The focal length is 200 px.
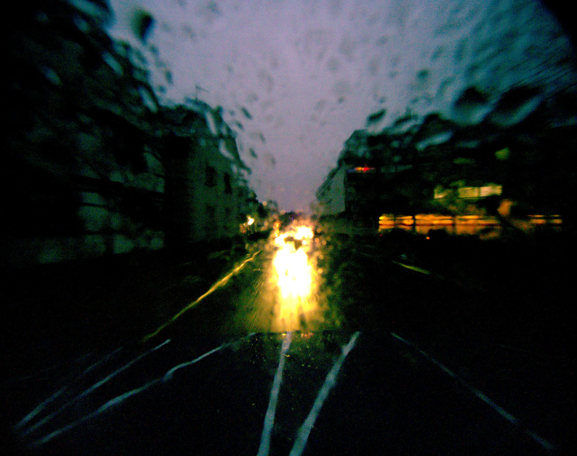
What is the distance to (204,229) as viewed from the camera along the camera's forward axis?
460 inches

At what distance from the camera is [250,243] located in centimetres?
2297

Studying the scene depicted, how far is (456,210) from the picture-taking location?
22151 mm

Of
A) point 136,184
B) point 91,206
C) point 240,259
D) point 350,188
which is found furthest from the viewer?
point 350,188

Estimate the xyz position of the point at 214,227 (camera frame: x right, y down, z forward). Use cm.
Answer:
(-485, -17, 1308)

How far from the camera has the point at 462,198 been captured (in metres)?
20.6

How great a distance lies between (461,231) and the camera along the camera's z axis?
61.1ft

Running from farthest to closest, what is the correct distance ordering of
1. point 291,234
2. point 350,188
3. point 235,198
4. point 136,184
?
1. point 350,188
2. point 291,234
3. point 235,198
4. point 136,184

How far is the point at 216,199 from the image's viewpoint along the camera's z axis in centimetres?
1313

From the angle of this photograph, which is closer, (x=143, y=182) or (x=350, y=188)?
(x=143, y=182)

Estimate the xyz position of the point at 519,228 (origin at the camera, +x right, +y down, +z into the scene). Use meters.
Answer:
(19.97, -0.12, 17.57)

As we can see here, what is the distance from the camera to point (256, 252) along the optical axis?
1445 centimetres

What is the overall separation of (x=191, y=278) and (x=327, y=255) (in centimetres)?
779

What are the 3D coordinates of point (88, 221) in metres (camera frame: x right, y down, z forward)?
(-5.83, -0.26, 5.89)

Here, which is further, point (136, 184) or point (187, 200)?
point (187, 200)

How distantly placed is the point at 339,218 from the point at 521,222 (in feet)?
63.1

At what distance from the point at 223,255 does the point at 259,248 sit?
5.26 meters

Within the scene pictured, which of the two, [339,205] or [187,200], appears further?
[339,205]

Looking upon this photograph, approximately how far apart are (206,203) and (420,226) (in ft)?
62.7

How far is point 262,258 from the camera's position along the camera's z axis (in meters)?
12.0

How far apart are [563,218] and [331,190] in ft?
80.2

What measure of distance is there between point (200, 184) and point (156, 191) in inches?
120

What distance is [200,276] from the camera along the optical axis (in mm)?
7351
